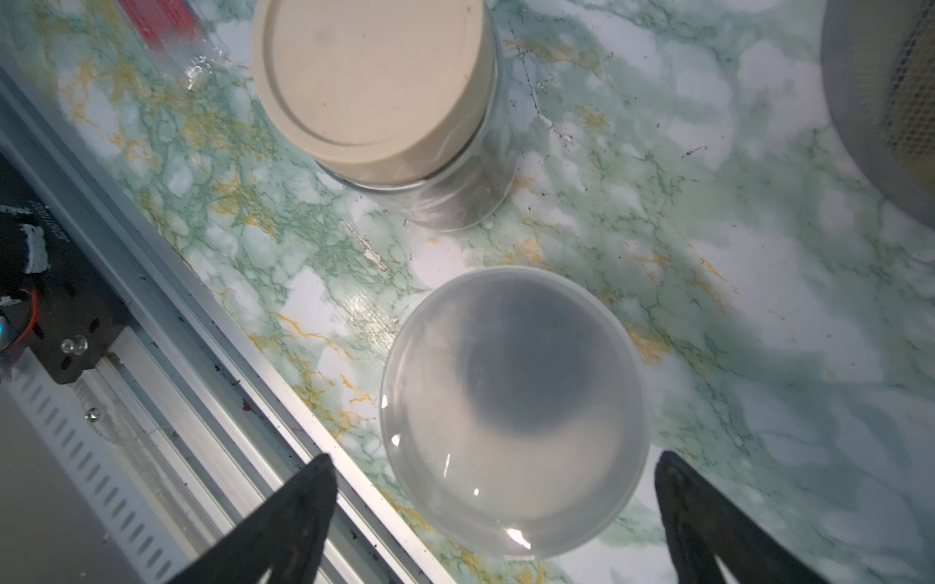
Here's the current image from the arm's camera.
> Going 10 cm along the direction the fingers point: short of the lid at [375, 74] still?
No.
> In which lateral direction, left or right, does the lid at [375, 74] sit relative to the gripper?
left
